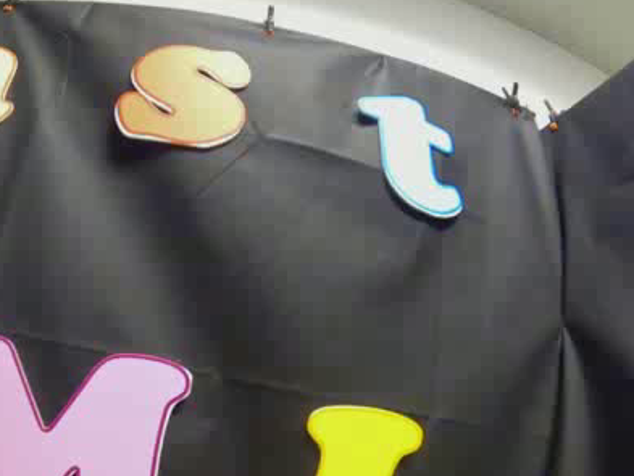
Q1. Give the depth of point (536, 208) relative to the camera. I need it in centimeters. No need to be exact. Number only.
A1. 96

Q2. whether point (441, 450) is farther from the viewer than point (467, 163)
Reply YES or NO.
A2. NO

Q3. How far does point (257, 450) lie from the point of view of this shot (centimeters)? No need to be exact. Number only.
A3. 62

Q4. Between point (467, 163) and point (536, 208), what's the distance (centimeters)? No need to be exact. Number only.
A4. 17

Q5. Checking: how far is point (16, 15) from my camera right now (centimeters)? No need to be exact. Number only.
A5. 74

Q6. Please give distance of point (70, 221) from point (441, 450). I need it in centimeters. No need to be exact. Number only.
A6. 65

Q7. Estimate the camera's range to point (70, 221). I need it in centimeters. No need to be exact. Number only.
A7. 64

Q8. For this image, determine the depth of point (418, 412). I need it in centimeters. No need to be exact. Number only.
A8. 72

